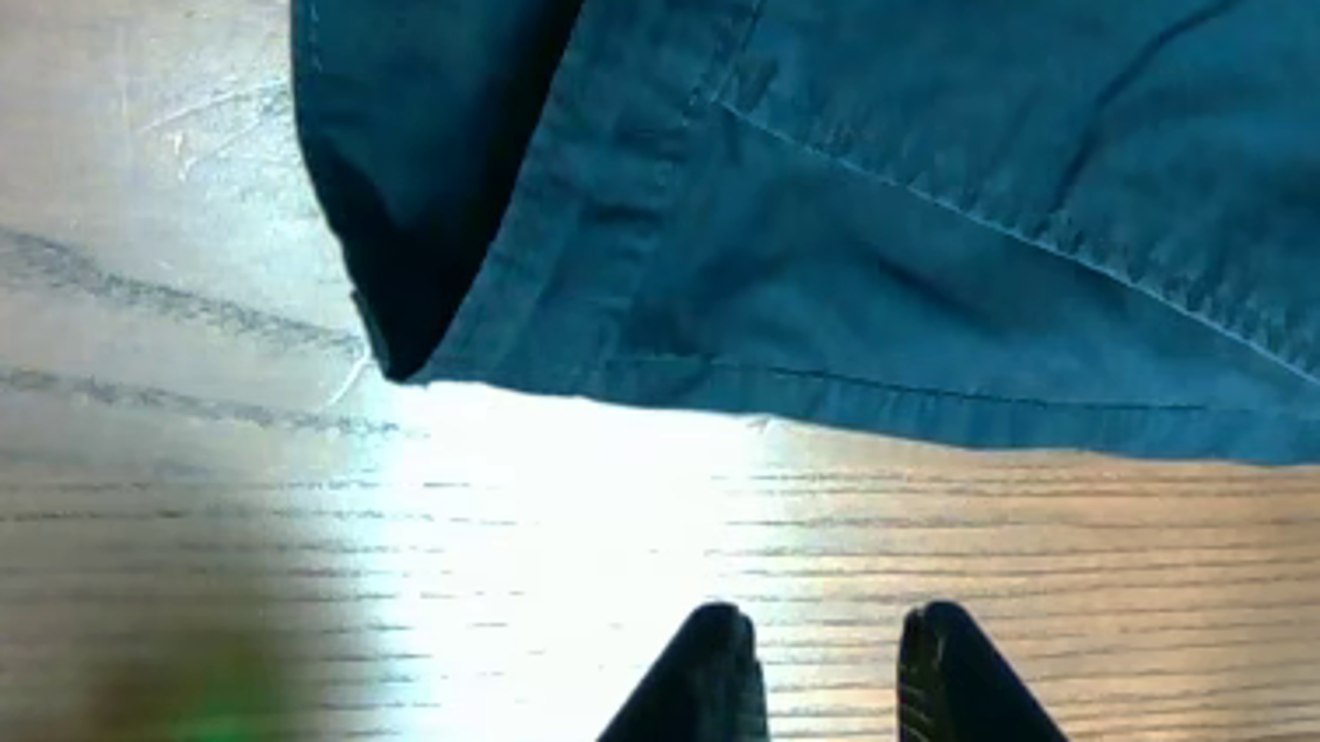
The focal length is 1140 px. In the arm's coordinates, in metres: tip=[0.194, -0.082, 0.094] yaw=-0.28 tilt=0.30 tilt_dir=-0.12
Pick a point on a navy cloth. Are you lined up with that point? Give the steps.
Navy cloth: at (1122, 40)
Where the gripper would land: (657, 261)
Gap right in the image ≈ 0.078 m
Gap up in the image ≈ 0.029 m
Image right, in the arm's axes = (cos(yaw), sin(yaw)) = (cos(-0.28), sin(-0.28)) = (0.961, -0.276)
Image up, in the arm's axes = (-sin(yaw), cos(yaw)) = (0.276, 0.961)
Move = gap right * image right + gap up * image up = 0.078 * (0.961, -0.276) + 0.029 * (0.276, 0.961) = (0.083, 0.006) m
Target = tip + move = (0.194, -0.082) + (0.083, 0.006) = (0.277, -0.076) m
Length of the move = sqrt(0.083^2 + 0.006^2) = 0.083 m
Lined up (within 0.02 m)? 0.083 >= 0.02, so no
